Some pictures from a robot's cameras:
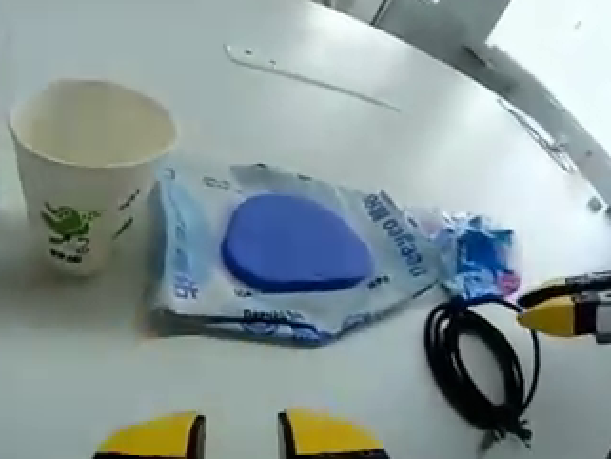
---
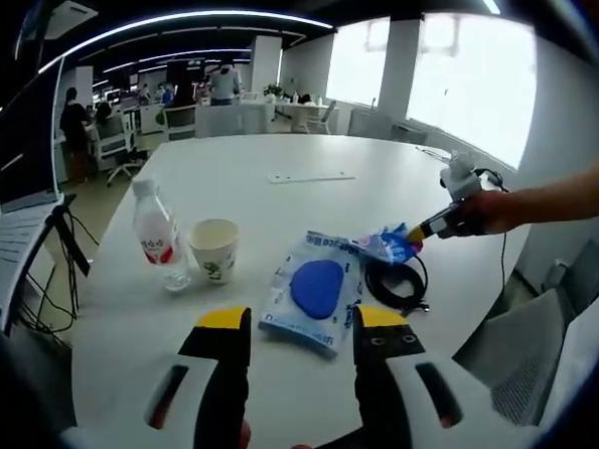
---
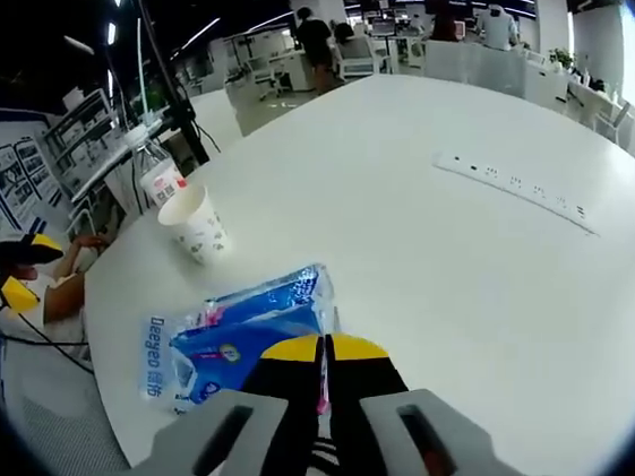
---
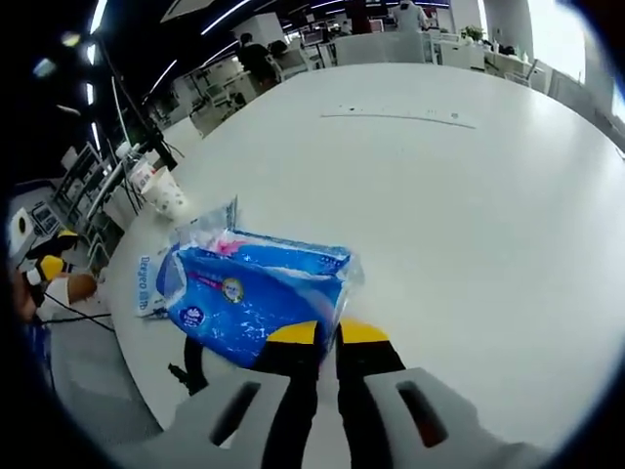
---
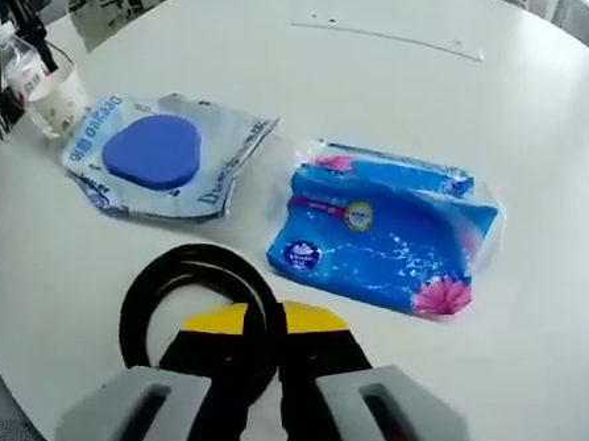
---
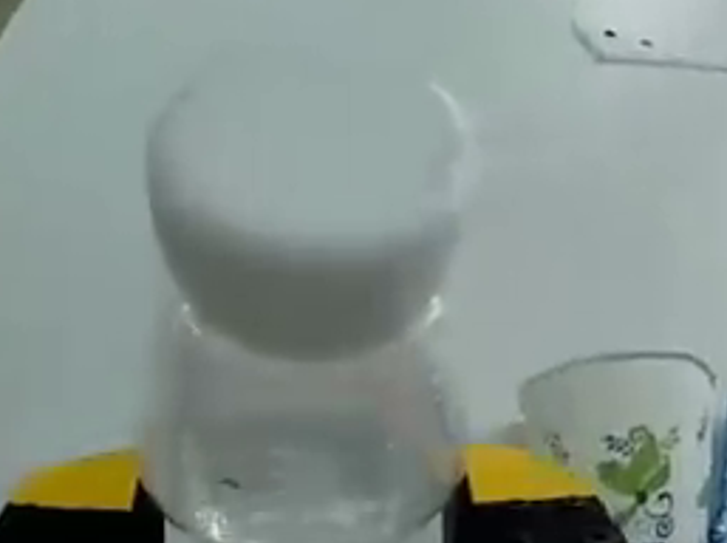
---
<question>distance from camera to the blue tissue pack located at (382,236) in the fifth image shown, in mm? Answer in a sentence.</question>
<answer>The depth at the blue tissue pack located at (382,236) in the fifth image shown is 167 millimetres.</answer>
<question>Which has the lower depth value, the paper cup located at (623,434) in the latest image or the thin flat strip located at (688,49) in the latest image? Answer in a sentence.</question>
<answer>Between the paper cup located at (623,434) in the latest image and the thin flat strip located at (688,49) in the latest image, the lens is nearest to the paper cup.</answer>
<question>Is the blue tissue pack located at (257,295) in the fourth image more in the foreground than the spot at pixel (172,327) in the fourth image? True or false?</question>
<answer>true</answer>
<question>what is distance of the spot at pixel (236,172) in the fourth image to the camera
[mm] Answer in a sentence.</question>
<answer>The image puts the spot at pixel (236,172) in the fourth image at a depth of 329 millimetres.</answer>
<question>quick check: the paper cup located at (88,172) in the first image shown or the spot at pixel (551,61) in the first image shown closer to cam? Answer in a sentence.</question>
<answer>The nearer to the camera, of the paper cup located at (88,172) in the first image shown and the spot at pixel (551,61) in the first image shown, is the paper cup located at (88,172) in the first image shown.</answer>
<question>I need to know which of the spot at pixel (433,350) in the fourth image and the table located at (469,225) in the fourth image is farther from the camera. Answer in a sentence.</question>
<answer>Between the spot at pixel (433,350) in the fourth image and the table located at (469,225) in the fourth image, the one lying at greater depth is the table located at (469,225) in the fourth image.</answer>
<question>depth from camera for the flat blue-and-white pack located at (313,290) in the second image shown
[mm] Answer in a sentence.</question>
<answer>The flat blue-and-white pack located at (313,290) in the second image shown has a depth from the camera of 299 millimetres.</answer>
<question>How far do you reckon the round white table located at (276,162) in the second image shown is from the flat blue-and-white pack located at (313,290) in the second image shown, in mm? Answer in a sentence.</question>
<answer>Taking depth into account, the round white table located at (276,162) in the second image shown and the flat blue-and-white pack located at (313,290) in the second image shown are 546 millimetres apart.</answer>
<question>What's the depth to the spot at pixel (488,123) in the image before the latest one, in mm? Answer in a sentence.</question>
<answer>The spot at pixel (488,123) in the image before the latest one sits 220 millimetres from the camera.</answer>
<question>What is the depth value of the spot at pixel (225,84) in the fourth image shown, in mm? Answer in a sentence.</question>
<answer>The spot at pixel (225,84) in the fourth image shown is at a depth of 3285 millimetres.</answer>
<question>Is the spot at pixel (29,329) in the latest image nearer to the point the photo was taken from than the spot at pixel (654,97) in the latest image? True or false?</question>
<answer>true</answer>
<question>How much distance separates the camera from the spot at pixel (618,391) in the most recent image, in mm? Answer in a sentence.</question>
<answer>The distance between the lens and the spot at pixel (618,391) in the most recent image is 168 millimetres.</answer>
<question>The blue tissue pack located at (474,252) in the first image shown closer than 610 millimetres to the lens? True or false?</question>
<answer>true</answer>
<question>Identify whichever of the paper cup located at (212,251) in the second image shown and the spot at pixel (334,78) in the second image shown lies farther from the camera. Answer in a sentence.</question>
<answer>Between the paper cup located at (212,251) in the second image shown and the spot at pixel (334,78) in the second image shown, the more distant from the lens is the spot at pixel (334,78) in the second image shown.</answer>
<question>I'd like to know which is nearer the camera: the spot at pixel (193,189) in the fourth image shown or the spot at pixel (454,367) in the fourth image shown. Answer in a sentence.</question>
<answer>The nearer to the camera, of the spot at pixel (193,189) in the fourth image shown and the spot at pixel (454,367) in the fourth image shown, is the spot at pixel (454,367) in the fourth image shown.</answer>
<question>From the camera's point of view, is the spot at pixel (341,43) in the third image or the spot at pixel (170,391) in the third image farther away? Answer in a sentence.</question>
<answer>Comparing the spot at pixel (170,391) in the third image with the spot at pixel (341,43) in the third image, the object at greater depth is the spot at pixel (341,43) in the third image.</answer>
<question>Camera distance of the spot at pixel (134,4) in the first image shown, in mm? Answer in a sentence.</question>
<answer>From the lens, the spot at pixel (134,4) in the first image shown is about 472 millimetres away.</answer>
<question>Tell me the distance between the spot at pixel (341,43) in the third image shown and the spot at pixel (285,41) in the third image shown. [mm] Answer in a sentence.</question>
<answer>Between the spot at pixel (341,43) in the third image shown and the spot at pixel (285,41) in the third image shown, the distance is 2289 millimetres.</answer>
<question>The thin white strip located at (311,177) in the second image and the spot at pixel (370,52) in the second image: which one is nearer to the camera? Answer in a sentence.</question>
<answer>Measured from the camera, the closer of the thin white strip located at (311,177) in the second image and the spot at pixel (370,52) in the second image is the thin white strip located at (311,177) in the second image.</answer>
